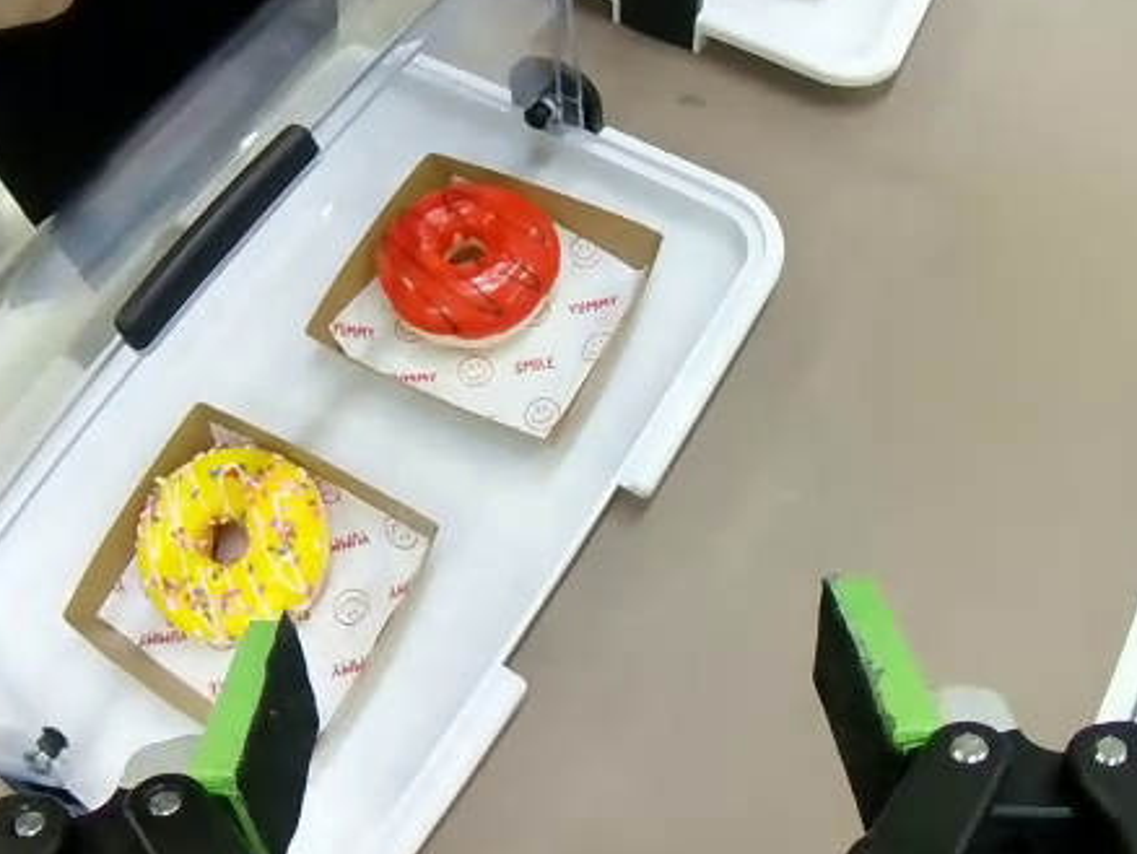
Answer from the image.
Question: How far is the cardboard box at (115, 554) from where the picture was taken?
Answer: 0.419 m

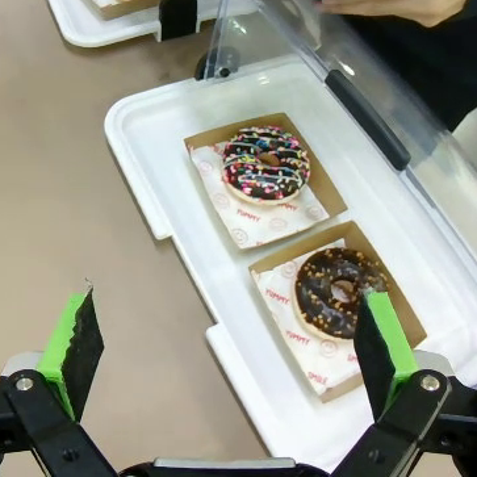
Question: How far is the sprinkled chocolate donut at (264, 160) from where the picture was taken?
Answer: 0.495 m

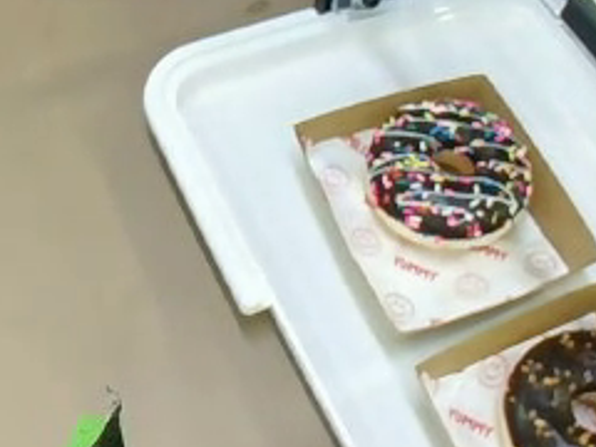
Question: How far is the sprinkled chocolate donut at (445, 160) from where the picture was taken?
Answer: 0.496 m

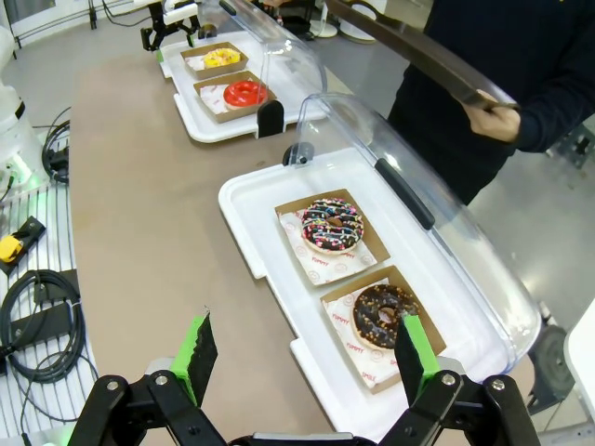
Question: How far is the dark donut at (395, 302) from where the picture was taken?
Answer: 0.440 m

